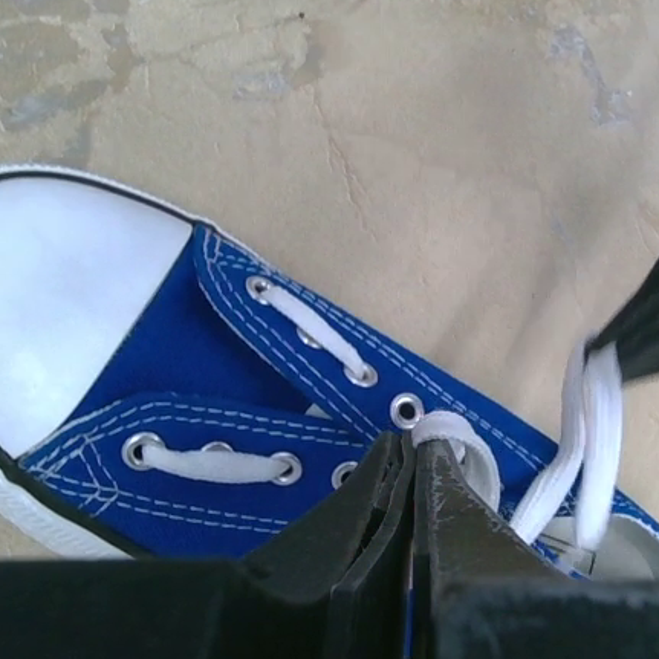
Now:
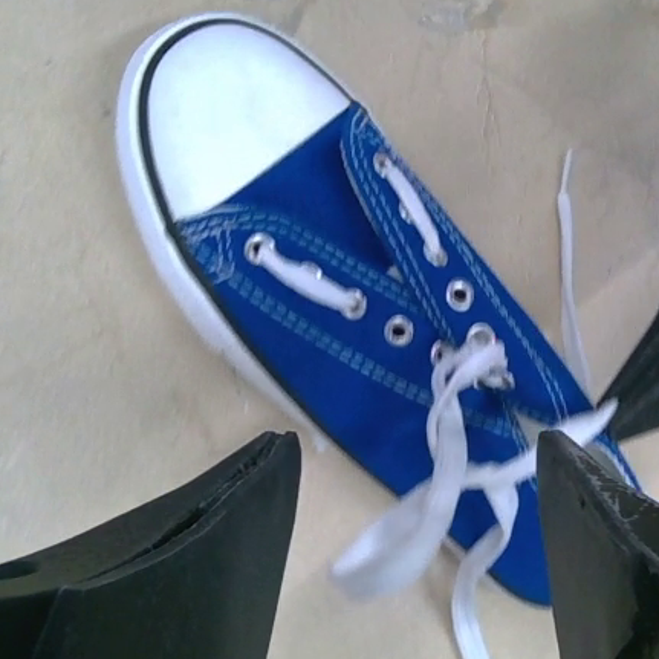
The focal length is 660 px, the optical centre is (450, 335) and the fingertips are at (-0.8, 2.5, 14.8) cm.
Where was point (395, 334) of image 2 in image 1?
[343, 479]
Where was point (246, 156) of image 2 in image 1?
[84, 343]
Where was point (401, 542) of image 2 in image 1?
out of view
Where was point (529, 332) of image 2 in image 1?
[497, 418]
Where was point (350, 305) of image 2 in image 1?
[280, 470]
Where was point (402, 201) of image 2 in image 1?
[299, 324]
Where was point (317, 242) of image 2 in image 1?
[213, 412]
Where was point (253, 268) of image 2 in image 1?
[143, 475]
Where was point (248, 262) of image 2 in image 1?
[134, 470]
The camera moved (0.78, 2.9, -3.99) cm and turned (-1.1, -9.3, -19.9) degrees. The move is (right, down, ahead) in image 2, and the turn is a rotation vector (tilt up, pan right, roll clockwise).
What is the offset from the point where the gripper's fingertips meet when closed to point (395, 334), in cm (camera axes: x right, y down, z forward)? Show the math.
Match in image 1: (343, 479)
Lens distortion: small
With the camera's turn undone = (343, 479) rotated by (1.1, 9.3, 19.9) degrees = (410, 438)
Disparity in y = 438 − 334 = 104 px
Pixels from centre = 438 − 335 = 103 px
Depth = (focal length × move down − pixels from centre × move ahead) / disparity = (660 × 2.9 − 103 × (-3.99)) / 104 = (1914 − (-410.97)) / 104 = 2324.97 / 104 = 22.4 cm
Right of the camera = (x − centre x) × depth / focal length = (395 − 450) × 22.4 / 660 = -1.9 cm
Down from the camera = (y − centre y) × depth / focal length = (334 − 335) × 22.4 / 660 = 0.0 cm
From the fingertips = (right, down, depth) − fingertips = (-1.9, 0.0, 22.4) − (-0.8, 2.5, 14.8) = (-1.1, -2.5, 7.6) cm
If I closed now, would that point be between the fingertips? no
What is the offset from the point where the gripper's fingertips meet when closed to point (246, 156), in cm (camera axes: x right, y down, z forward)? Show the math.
Match in image 1: (84, 343)
Lens distortion: small
With the camera's turn undone = (84, 343) rotated by (1.1, 9.3, 19.9) degrees = (231, 232)
Disparity in y = 232 − 156 = 76 px
Pixels from centre = 232 − 335 = -103 px
Depth = (focal length × move down − pixels from centre × move ahead) / disparity = (660 × 2.9 − (-103) × (-3.99)) / 76 = (1914 − 410.97) / 76 = 1503.03 / 76 = 19.8 cm
Right of the camera = (x − centre x) × depth / focal length = (246 − 450) × 19.8 / 660 = -6.1 cm
Down from the camera = (y − centre y) × depth / focal length = (156 − 335) × 19.8 / 660 = -5.4 cm
From the fingertips = (right, down, depth) − fingertips = (-6.1, -5.4, 19.8) − (-0.8, 2.5, 14.8) = (-5.3, -7.9, 5.0) cm
If I closed now, would that point be between the fingertips? no
